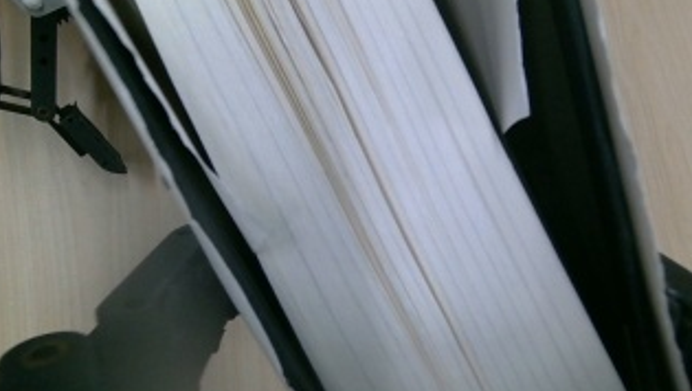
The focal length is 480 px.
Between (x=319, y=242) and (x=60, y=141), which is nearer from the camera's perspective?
(x=319, y=242)

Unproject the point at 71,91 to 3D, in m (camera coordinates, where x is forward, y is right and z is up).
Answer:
(0.274, -0.156, 0.059)

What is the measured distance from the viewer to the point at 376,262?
65 millimetres

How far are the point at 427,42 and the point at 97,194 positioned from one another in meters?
0.238

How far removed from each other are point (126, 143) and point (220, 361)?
0.132 meters

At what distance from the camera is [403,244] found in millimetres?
66

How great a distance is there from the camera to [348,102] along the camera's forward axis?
0.081m

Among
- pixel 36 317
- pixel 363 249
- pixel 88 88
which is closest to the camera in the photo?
pixel 363 249

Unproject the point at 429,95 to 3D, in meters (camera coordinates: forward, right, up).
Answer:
(0.083, 0.014, 0.017)

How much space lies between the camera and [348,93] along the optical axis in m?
0.081

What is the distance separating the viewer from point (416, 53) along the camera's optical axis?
0.082 meters

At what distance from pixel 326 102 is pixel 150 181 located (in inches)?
8.51

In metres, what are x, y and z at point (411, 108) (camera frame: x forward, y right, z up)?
(0.082, 0.011, 0.015)

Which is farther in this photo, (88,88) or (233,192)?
(88,88)

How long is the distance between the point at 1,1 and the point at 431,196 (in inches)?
12.35

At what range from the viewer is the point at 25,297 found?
0.250 meters

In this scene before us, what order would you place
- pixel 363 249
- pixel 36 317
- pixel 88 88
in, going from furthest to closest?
pixel 88 88
pixel 36 317
pixel 363 249

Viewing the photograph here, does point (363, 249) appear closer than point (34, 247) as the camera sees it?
Yes

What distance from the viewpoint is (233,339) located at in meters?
0.255

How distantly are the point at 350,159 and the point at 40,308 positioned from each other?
244 mm

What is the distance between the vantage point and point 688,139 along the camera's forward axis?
0.302 m

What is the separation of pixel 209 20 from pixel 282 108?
0.060 feet

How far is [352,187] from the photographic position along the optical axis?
0.081 m
